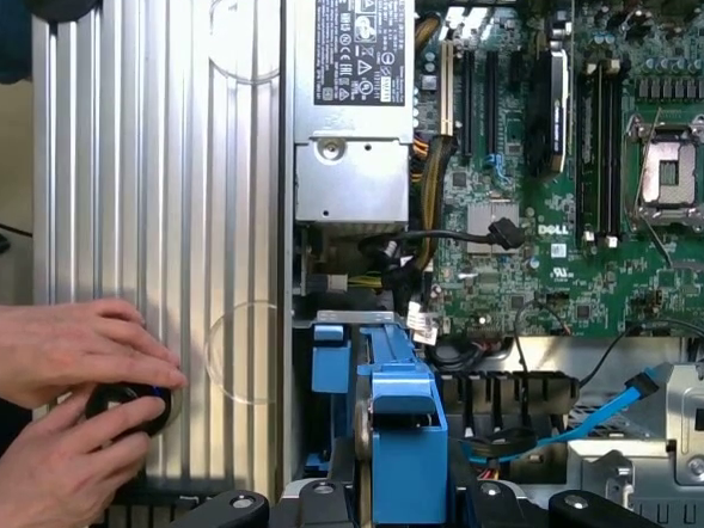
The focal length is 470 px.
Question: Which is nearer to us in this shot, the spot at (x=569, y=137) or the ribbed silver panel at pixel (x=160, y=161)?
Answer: The spot at (x=569, y=137)

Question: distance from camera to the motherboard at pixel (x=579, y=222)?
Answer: 407 mm

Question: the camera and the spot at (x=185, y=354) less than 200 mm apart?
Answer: No

